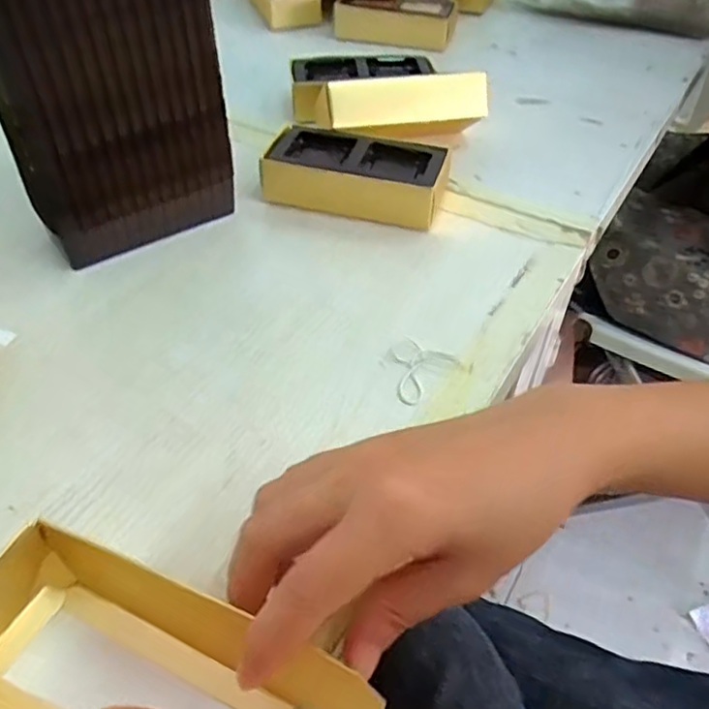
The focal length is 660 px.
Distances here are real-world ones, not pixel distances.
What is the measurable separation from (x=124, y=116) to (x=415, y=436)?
234 millimetres

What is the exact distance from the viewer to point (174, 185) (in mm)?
390

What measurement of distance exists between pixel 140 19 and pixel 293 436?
219 mm

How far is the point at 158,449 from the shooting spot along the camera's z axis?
296 millimetres

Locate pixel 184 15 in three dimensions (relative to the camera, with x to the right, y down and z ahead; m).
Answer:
(-0.087, -0.175, 0.338)

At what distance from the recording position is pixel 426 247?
40.3 cm

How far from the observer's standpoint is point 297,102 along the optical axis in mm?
513

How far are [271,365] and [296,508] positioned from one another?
13.5cm

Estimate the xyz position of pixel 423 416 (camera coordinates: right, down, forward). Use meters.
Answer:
(0.033, 0.029, 0.310)

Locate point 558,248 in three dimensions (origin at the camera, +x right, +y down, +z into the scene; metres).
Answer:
(0.127, -0.066, 0.409)

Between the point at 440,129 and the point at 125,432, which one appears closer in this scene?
the point at 125,432

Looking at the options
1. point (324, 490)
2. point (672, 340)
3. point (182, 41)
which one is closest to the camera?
point (324, 490)

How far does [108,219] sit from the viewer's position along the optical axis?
0.377m

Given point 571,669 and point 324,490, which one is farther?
point 571,669

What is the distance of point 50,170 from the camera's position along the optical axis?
0.341 m

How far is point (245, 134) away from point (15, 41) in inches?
8.49

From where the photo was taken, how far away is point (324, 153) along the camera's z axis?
1.443ft

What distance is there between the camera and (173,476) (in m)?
0.285

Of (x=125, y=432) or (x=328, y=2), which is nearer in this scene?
(x=125, y=432)

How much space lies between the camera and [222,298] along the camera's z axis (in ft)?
1.221

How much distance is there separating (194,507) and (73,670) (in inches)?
2.81

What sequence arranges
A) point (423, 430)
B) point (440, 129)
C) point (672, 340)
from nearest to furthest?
point (423, 430) → point (440, 129) → point (672, 340)

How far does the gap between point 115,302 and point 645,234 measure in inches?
24.43
